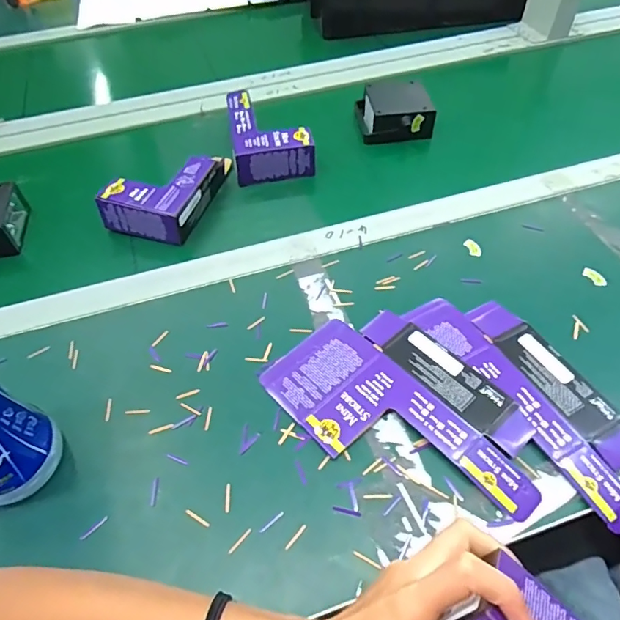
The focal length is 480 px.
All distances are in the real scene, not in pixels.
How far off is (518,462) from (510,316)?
0.445ft

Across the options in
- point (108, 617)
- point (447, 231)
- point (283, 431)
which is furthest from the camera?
point (447, 231)

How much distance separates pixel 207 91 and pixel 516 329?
572 mm

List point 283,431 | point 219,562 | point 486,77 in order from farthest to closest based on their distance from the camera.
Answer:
point 486,77 > point 283,431 > point 219,562

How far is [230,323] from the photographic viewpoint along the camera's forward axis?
45.2 centimetres

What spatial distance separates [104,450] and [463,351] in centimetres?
30.7

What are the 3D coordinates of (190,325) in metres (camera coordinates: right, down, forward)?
(-0.111, 0.015, 0.446)

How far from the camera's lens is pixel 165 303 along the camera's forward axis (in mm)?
461

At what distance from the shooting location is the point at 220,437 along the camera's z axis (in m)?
0.38

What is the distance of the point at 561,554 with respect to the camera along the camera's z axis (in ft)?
1.42

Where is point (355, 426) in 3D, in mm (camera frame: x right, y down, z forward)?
(35, 91, 380)

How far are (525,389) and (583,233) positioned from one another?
0.22 m

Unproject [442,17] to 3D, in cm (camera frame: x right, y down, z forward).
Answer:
(24.2, -53.6, 88.3)

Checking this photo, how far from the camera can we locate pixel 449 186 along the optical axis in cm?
65.6

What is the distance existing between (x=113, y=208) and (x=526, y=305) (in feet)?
1.41

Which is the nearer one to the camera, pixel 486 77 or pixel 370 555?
pixel 370 555

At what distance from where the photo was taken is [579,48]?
83.3cm

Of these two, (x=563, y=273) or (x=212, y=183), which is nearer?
(x=563, y=273)

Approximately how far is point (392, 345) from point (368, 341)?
0.02m

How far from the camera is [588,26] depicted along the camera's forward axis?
2.721ft

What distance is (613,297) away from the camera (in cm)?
46.4

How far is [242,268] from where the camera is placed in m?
0.49

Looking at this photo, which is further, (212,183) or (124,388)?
(212,183)
